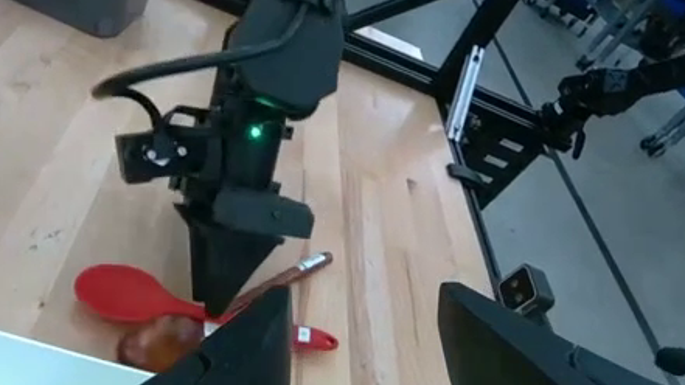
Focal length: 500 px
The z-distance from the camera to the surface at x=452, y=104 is 79.8 cm.
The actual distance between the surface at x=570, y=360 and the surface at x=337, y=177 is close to 50.6 cm.
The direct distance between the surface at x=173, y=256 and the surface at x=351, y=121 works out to 34.3 cm.
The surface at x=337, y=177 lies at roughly 57.3 cm from the camera.
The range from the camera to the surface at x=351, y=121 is 67.3 cm.
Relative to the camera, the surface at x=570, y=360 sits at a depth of 7.0 cm.
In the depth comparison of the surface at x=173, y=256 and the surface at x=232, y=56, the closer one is the surface at x=232, y=56.
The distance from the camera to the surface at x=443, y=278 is 53.1 cm.
